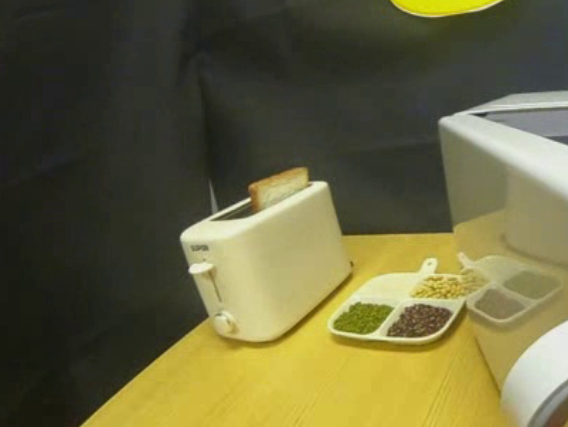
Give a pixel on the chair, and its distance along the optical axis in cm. Not found
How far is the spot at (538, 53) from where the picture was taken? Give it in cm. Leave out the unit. 67.5
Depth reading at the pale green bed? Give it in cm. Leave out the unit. Not in this picture
